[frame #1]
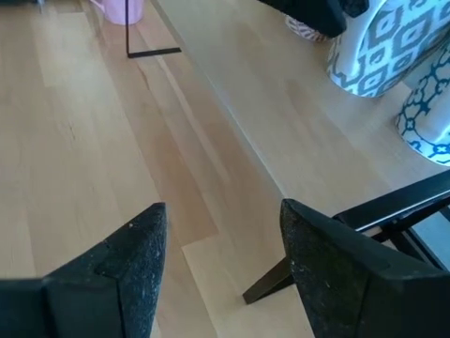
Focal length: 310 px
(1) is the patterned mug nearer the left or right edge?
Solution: right
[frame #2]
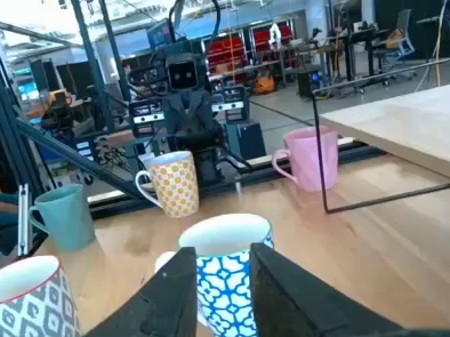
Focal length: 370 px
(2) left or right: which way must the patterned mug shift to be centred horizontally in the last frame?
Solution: right
